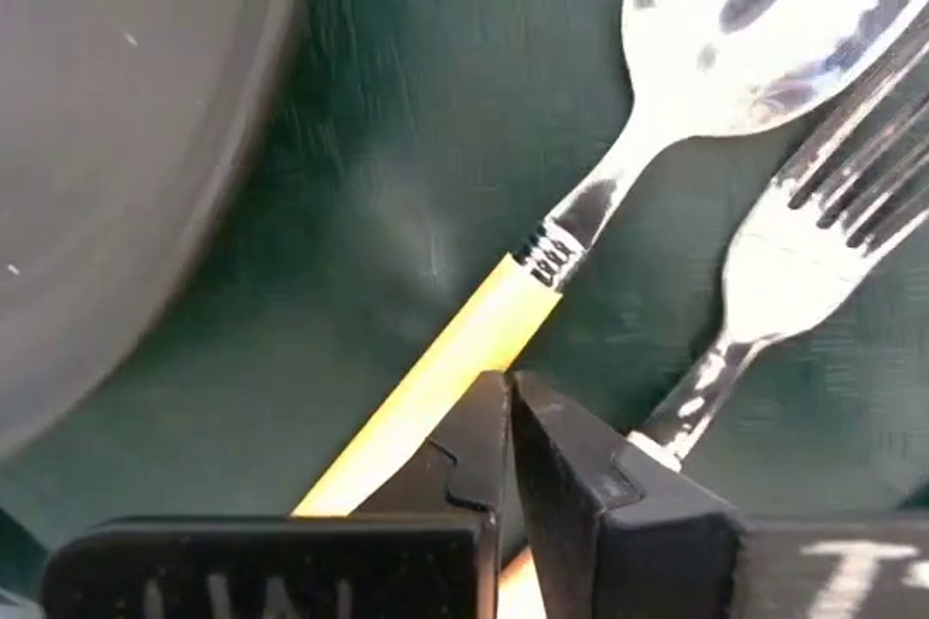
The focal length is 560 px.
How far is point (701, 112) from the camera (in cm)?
10.2
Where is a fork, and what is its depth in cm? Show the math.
Location: (824, 224)
Endpoints: (775, 175), (868, 271)
Size in pixels = √((868 − 775)² + (271 − 175)²) = 134 px
Actual size ≈ 2.5 cm
Depth = focal length × actual size ÷ size in pixels = 560 × 2.5 ÷ 134 = 10.4 cm
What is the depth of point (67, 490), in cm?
14.2
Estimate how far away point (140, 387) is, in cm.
13.4
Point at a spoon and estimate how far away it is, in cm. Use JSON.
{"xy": [737, 61], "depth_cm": 9.8}
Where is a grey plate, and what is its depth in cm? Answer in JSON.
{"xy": [92, 100], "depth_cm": 12.0}
